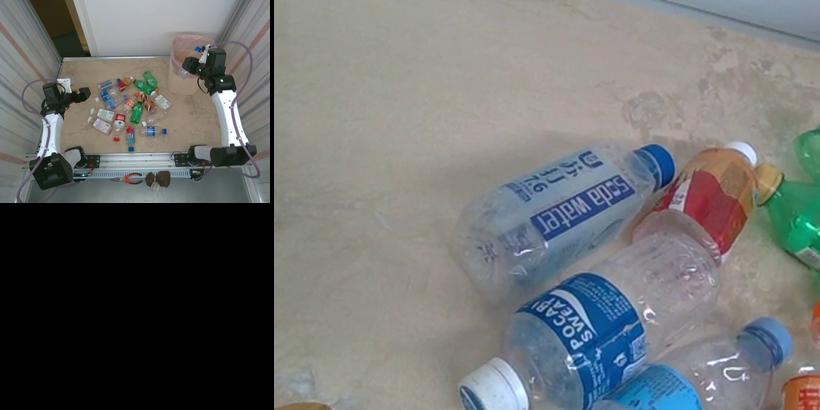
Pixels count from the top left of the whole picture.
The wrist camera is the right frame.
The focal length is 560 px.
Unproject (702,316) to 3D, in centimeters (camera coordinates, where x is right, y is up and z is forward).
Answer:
(9.4, -6.7, 32.7)

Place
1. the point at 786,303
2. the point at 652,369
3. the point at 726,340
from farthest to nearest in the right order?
the point at 786,303 > the point at 726,340 > the point at 652,369

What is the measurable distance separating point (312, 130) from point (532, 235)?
0.157 meters

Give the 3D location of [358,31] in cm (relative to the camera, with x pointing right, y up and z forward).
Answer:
(-13.2, 12.2, 40.4)

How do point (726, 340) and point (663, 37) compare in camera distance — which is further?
point (663, 37)

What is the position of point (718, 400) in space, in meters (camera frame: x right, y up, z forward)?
(0.096, -0.109, 0.302)

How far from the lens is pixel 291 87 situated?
0.360m

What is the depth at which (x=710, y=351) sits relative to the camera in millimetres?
318

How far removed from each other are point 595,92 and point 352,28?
188 mm

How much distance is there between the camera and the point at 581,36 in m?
0.492

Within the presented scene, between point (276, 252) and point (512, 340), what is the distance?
0.440 feet

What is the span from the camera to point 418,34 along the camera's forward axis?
42.3 centimetres

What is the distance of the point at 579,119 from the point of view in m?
0.437

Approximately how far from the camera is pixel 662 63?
516mm

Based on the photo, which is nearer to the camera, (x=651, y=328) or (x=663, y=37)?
(x=651, y=328)

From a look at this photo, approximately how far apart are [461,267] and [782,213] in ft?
0.830

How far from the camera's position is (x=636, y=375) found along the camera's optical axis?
0.297 meters

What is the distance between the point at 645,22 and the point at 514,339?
372mm

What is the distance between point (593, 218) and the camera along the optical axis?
1.040 feet

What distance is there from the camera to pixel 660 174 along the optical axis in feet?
1.242

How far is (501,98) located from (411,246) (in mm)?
143

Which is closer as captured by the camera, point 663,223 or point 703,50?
point 663,223

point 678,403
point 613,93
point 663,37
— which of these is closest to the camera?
point 678,403
